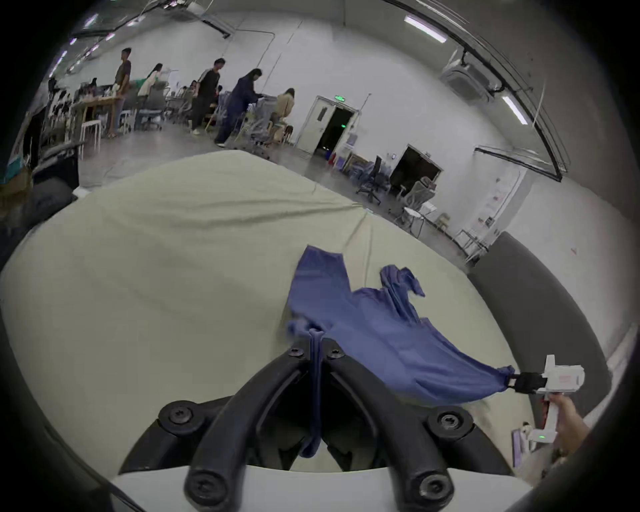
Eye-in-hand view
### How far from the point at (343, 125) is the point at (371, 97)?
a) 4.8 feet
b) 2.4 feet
a

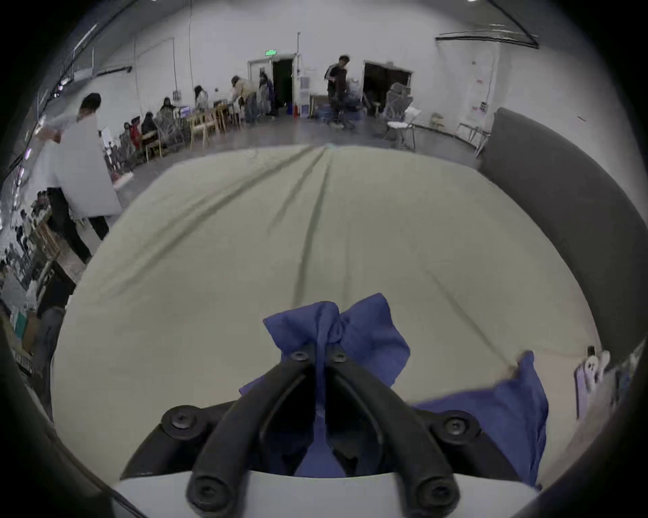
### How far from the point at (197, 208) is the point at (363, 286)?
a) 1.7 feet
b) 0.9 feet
a

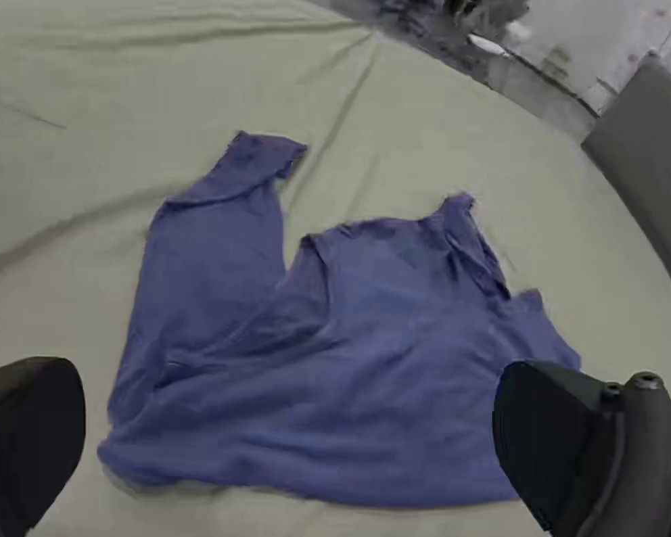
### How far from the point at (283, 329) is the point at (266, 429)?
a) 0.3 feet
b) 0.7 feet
a

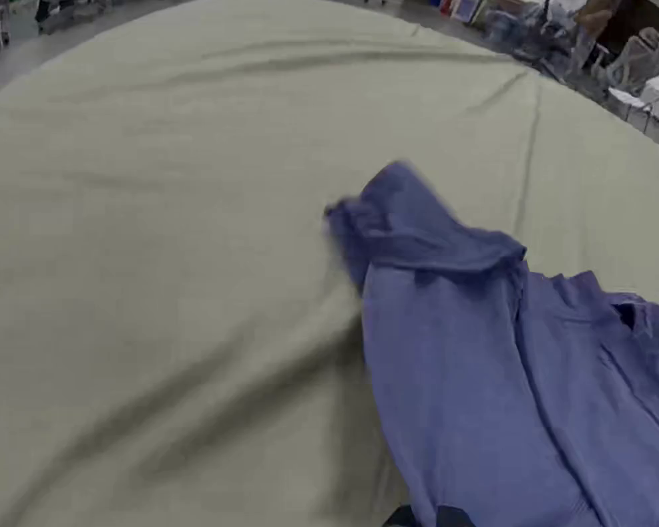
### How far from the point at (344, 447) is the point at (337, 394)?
0.1 feet.

